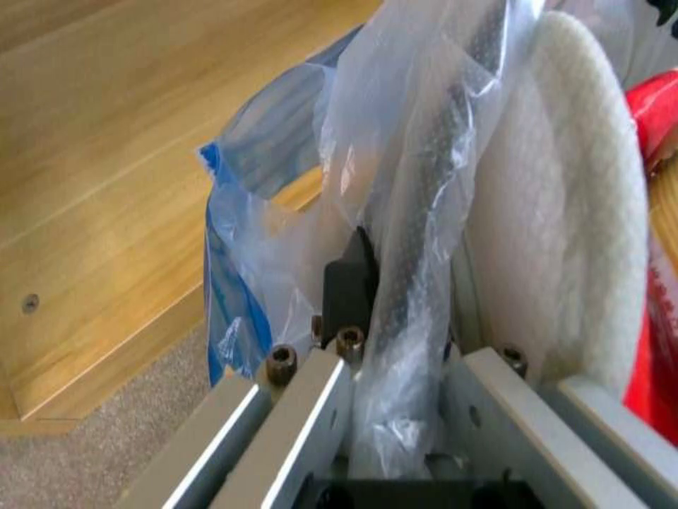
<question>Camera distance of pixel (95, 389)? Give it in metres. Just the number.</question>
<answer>0.333</answer>
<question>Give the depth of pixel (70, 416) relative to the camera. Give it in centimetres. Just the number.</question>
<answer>33.5</answer>
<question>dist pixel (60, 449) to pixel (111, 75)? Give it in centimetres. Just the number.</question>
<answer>30.5</answer>
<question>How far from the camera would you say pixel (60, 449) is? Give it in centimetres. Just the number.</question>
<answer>35.2</answer>
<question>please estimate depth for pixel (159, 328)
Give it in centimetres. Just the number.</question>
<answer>33.7</answer>
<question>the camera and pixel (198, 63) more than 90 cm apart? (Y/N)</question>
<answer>N</answer>
